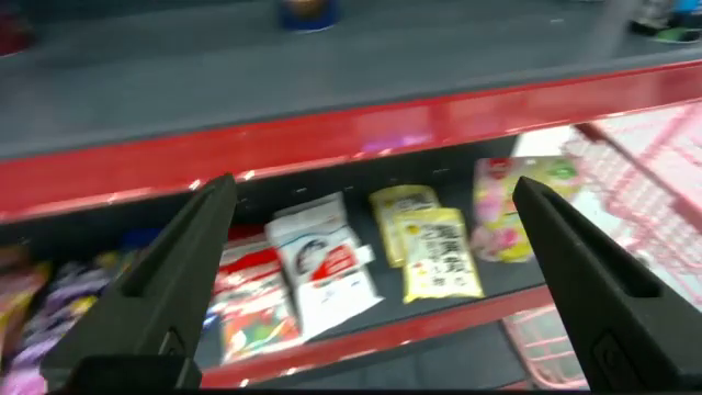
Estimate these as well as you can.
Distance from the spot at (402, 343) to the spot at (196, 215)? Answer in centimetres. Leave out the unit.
59.3
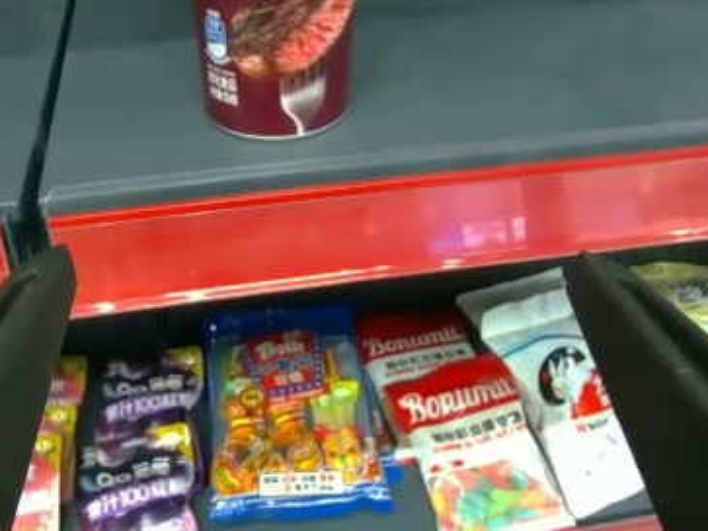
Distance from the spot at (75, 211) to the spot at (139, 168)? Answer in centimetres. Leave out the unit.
3.2
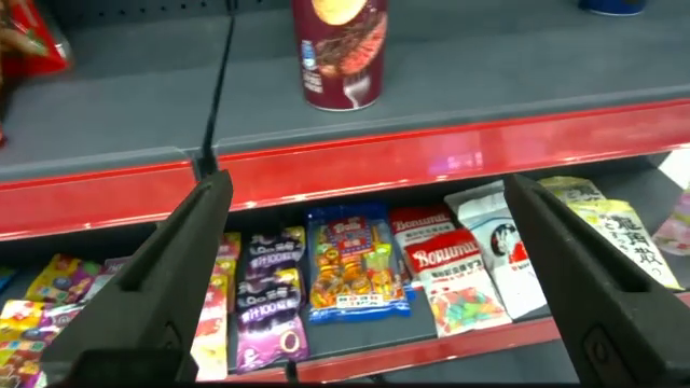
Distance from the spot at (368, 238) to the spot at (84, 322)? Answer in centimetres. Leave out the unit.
59.2
